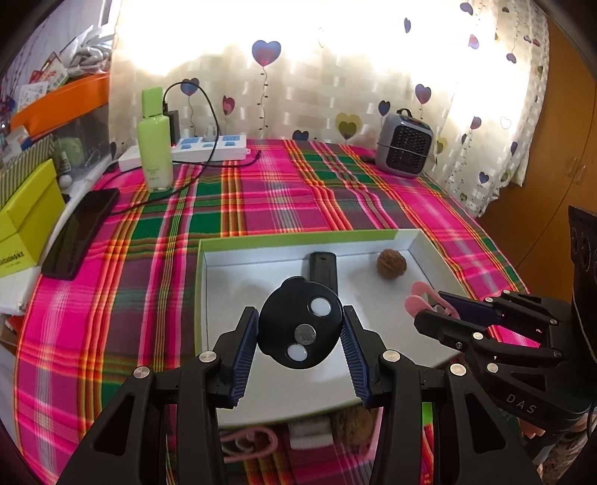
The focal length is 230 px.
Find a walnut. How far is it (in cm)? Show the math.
Pixel: (391, 263)
Endpoints: (379, 275), (401, 254)
Size in the image = √((401 − 379)² + (275 − 254)²) = 30 px
Actual size ≈ 3.1 cm
Depth = focal length × actual size / size in the image = 230 × 3.1 / 30 = 23.8 cm
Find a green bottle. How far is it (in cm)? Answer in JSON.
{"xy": [155, 140], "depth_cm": 23.1}
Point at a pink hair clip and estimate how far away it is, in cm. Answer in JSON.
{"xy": [420, 295], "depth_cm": 15.1}
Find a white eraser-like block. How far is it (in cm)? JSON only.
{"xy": [312, 433], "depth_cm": 10.5}
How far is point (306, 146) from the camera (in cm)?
47.0
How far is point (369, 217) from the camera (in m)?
0.308
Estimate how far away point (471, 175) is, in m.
0.699
